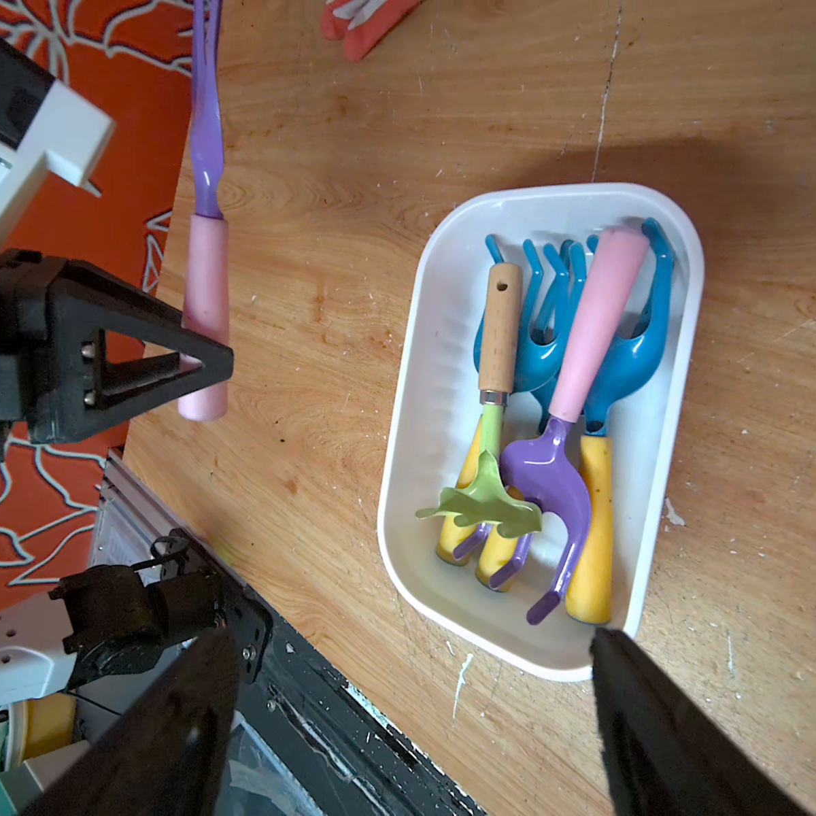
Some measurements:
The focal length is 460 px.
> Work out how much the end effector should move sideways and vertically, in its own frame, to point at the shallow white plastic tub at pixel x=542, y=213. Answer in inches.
Move the gripper 2.7 inches to the right and 2.3 inches up.
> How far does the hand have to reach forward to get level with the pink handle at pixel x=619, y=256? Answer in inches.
That'd be 7.5 inches.
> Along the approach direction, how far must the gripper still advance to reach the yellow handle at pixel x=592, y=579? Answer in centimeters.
Around 13.0 centimeters forward.
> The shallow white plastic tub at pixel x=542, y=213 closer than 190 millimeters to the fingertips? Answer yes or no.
No
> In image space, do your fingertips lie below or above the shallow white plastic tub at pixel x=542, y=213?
In the photo, the fingertips are below the shallow white plastic tub at pixel x=542, y=213.
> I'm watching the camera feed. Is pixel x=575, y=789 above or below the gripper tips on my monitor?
In the image, pixel x=575, y=789 is below the gripper tips.
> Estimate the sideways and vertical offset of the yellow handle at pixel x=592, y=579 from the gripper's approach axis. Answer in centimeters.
The sideways and vertical offset from the gripper's axis to the yellow handle at pixel x=592, y=579 is 9.7 centimeters to the right and 11.7 centimeters down.
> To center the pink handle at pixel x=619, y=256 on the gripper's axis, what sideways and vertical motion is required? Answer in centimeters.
Aligning the claw with the pink handle at pixel x=619, y=256 in the gripper's frame takes 10.5 centimeters to the right and 4.1 centimeters up.
